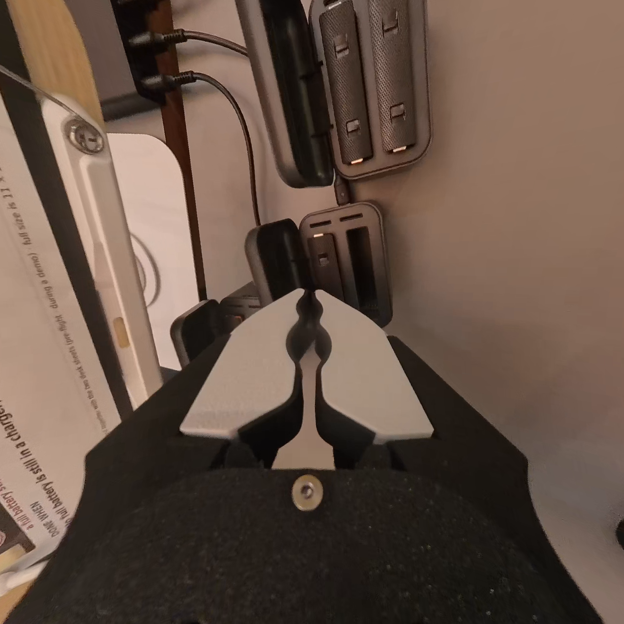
Q: Give me the range from the camera to the grey charger near (381, 256). (in m) Use a full sentence.
A: The distance from the camera to the grey charger near (381, 256) comes out to 0.146m.
Q: please estimate depth for the surface at (404, 179)
(in m) Use a full sentence.
A: The z-distance from the camera to the surface at (404, 179) is 0.172m.
Q: Estimate the distance from the camera to the white printed sheet near (44, 337). (in m) Use a full sentence.
A: From the look of it, the white printed sheet near (44, 337) is 0.123m from the camera.
Q: Could you estimate how far the surface at (606, 107) is from the camera? (in m) Use a full sentence.
A: The camera is separated from the surface at (606, 107) by 0.135m.
Q: For this image, determine the depth of the surface at (293, 376). (in m) Use a full sentence.
A: The estimated depth of the surface at (293, 376) from the camera is 0.078m.
